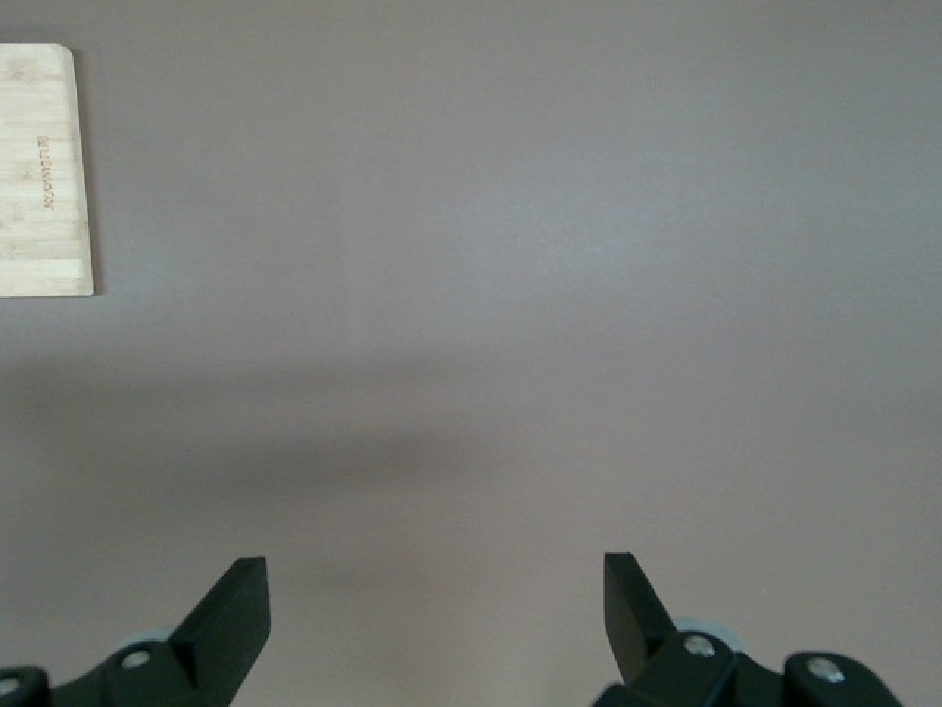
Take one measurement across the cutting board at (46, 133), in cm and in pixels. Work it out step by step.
Real size: about 23.8 cm
Opposite edges: (46, 44), (46, 295)
Size in pixels = 295 - 44 = 251 px
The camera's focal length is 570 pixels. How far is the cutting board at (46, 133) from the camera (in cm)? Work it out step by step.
Depth = focal length * real size / size in pixels = 570 * 23.8 / 251 = 54.0 cm
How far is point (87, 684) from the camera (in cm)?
10.4
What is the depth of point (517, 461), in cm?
59.5
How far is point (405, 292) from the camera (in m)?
0.576
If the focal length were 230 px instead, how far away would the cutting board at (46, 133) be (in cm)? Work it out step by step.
Depth = focal length * real size / size in pixels = 230 * 23.8 / 251 = 21.8 cm
